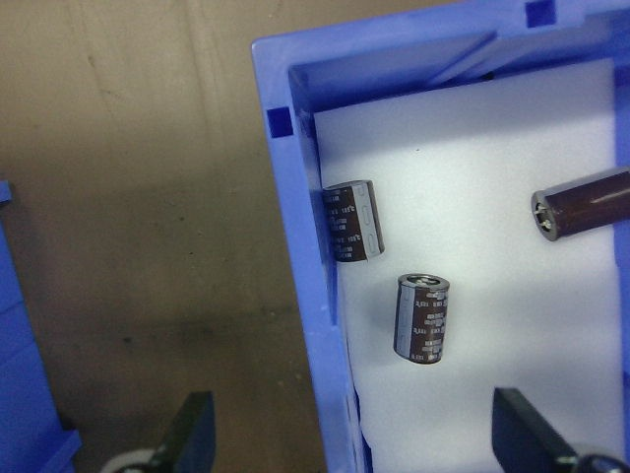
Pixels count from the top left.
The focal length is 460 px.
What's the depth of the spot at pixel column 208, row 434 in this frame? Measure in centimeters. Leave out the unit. 13.8
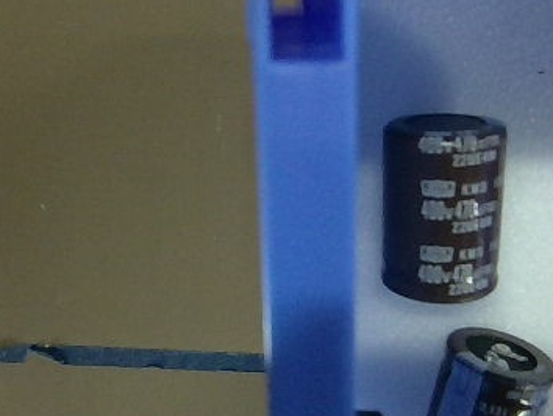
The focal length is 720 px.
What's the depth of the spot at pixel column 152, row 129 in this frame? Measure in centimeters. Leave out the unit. 29.4
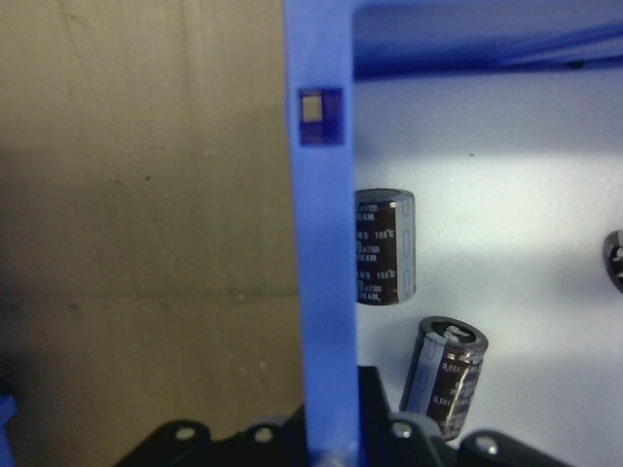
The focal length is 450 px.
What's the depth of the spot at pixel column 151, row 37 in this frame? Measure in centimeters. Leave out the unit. 26.2
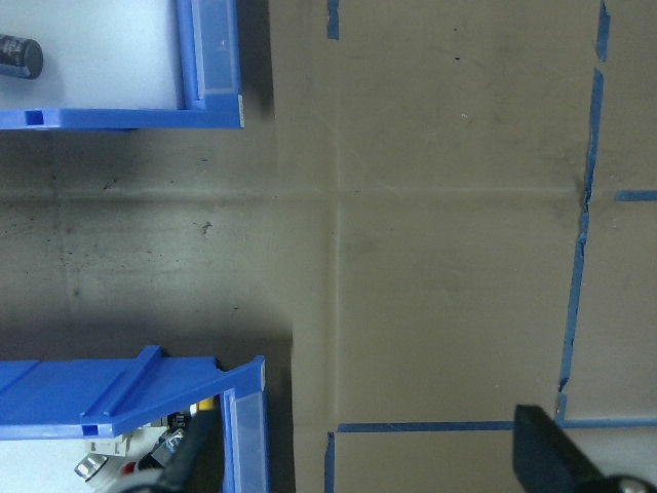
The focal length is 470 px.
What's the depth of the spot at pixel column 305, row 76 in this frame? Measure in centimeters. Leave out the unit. 41.3
